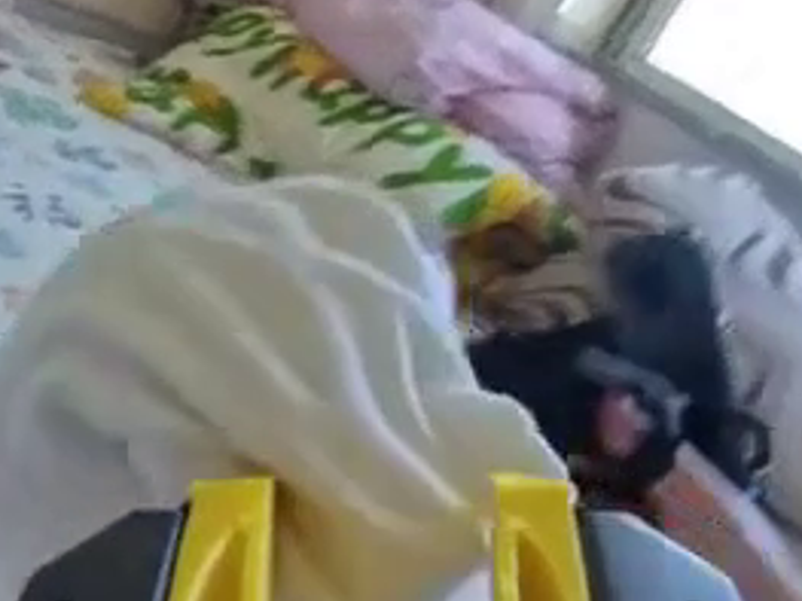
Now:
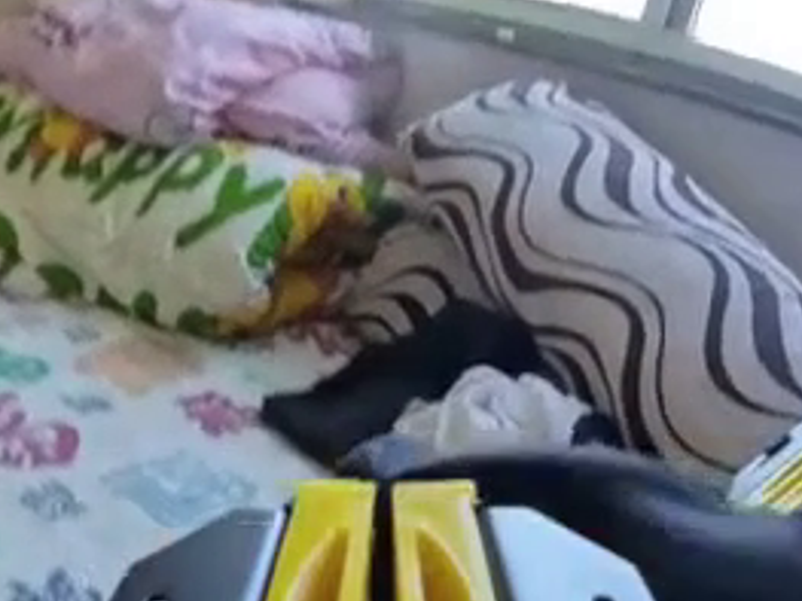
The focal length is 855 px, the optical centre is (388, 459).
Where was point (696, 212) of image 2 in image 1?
out of view
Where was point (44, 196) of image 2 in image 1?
[276, 105]
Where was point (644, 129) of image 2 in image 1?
out of view
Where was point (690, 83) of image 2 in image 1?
out of view
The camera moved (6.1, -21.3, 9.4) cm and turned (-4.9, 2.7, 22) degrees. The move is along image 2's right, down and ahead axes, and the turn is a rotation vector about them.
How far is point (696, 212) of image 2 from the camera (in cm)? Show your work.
Match in image 1: out of view, so can't triangulate
Depth ≈ 113.6 cm
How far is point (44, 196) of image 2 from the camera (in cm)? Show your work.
Match in image 1: (276, 105)
Lens distortion: too large to triangulate
Depth ≈ 146.4 cm
